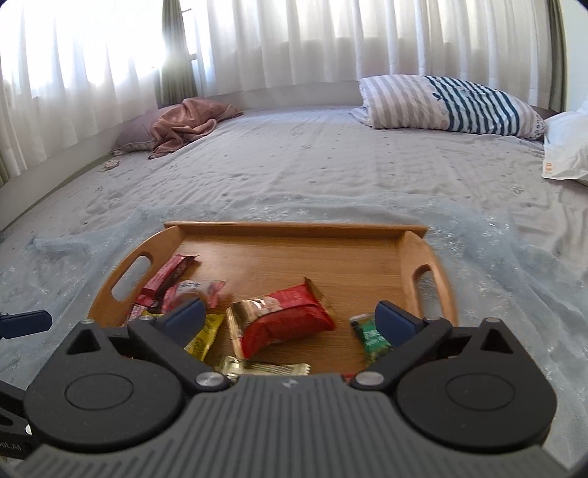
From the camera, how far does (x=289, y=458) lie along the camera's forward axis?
0.113ft

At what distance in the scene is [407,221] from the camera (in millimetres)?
360

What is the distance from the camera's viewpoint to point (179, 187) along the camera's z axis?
58.4 cm

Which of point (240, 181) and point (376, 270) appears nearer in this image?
point (376, 270)

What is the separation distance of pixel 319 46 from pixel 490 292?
4.818 feet

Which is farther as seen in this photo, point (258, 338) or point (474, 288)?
point (474, 288)

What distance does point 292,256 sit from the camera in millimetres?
328

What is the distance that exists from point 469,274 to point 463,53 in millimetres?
1439

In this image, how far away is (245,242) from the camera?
36.0cm

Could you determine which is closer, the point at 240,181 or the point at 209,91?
the point at 240,181

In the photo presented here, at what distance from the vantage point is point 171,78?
1.283 metres

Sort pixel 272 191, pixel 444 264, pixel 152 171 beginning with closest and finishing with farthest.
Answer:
pixel 444 264
pixel 272 191
pixel 152 171

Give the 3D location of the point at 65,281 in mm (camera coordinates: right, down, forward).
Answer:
(-348, 73, 314)

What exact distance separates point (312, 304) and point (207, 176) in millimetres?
499

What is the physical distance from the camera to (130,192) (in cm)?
61.6

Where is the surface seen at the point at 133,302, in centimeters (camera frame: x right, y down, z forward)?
(-18.3, 7.9, 27.5)

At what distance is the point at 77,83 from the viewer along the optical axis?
765mm

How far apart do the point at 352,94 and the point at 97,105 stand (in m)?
1.300

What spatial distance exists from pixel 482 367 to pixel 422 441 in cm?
3.1

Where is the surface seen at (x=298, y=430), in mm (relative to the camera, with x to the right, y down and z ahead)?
(1, 36, 41)

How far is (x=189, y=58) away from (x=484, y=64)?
1.693 m

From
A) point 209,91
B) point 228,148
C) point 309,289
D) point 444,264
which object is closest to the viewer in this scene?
point 309,289

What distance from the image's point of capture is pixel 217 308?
0.872 feet
